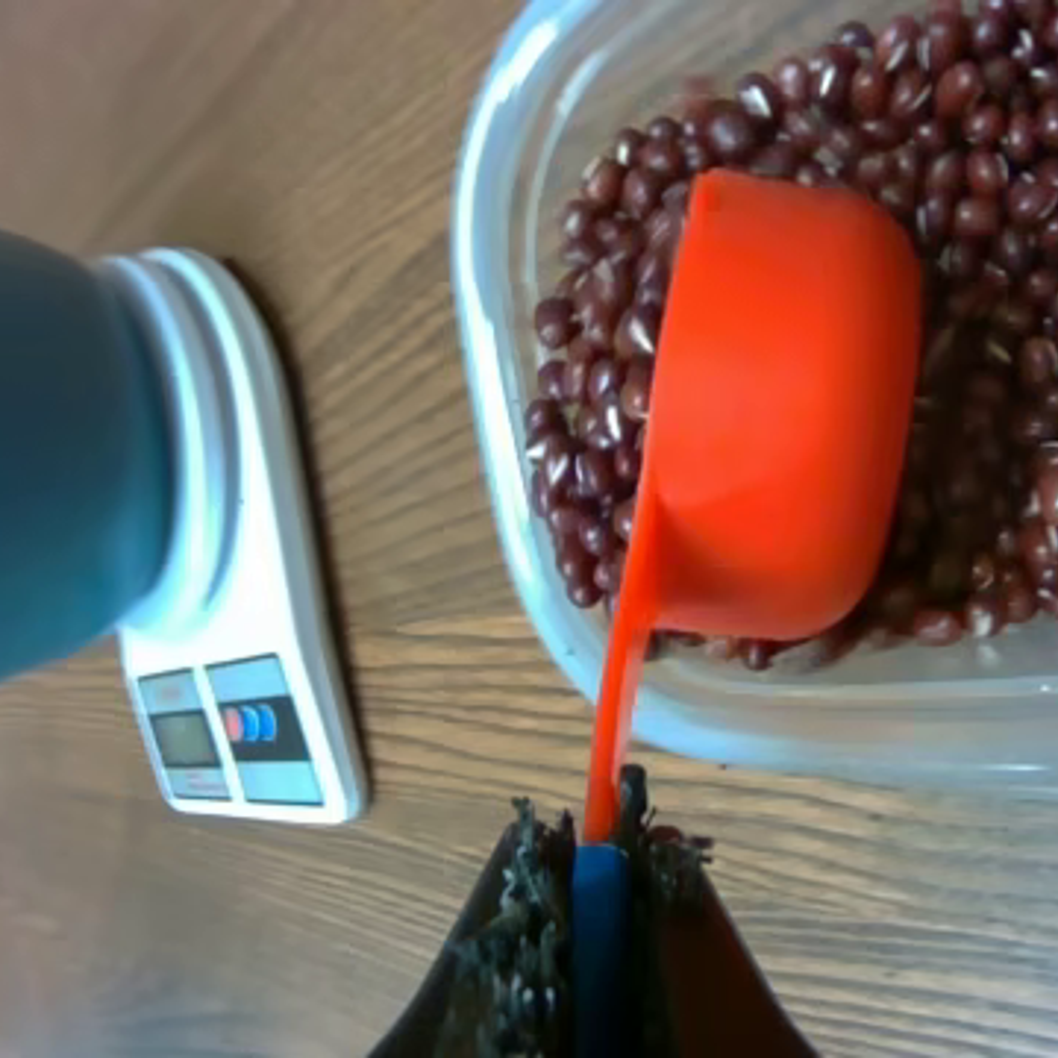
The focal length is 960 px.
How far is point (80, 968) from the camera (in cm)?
57.7
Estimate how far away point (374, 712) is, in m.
0.324
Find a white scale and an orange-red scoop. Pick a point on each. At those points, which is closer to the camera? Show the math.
White scale: at (230, 656), depth ≈ 34.5 cm
Orange-red scoop: at (786, 377), depth ≈ 11.0 cm
Comparison: 11.0 < 34.5
Closer to the camera: orange-red scoop
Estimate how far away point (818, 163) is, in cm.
14.6
